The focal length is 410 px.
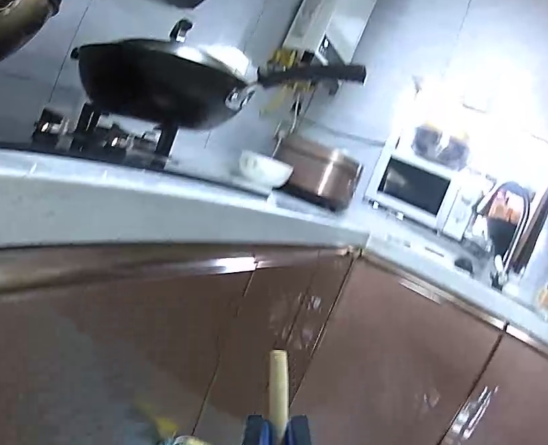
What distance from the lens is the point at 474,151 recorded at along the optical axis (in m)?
1.50

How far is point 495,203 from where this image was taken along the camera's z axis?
54.98 inches

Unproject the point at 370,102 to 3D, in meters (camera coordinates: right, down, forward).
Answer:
(0.401, -0.523, 1.673)

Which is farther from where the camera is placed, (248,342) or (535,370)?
(535,370)

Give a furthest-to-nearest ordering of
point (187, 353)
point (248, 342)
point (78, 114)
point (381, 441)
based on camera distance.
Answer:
point (381, 441) → point (78, 114) → point (248, 342) → point (187, 353)

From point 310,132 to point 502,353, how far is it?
1175 millimetres

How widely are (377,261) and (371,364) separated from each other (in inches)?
11.25

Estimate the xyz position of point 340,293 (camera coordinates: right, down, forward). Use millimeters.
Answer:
(184, 194, 1108)

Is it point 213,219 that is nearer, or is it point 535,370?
point 213,219

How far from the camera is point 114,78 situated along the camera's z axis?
1.881 feet

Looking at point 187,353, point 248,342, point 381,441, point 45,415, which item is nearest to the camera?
point 45,415

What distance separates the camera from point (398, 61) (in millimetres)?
1641

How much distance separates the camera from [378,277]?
1.07 m

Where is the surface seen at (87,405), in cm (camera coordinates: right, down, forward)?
(-17.6, 16.1, 32.5)

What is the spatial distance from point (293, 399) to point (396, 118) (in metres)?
1.17

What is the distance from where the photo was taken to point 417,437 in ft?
3.23

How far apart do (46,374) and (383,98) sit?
1.66m

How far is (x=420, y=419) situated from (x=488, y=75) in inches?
54.38

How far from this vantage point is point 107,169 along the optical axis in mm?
314

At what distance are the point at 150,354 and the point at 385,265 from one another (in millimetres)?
791

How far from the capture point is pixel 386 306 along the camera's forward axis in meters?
1.06

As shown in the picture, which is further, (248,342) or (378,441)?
(378,441)

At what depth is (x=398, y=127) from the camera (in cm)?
162.0
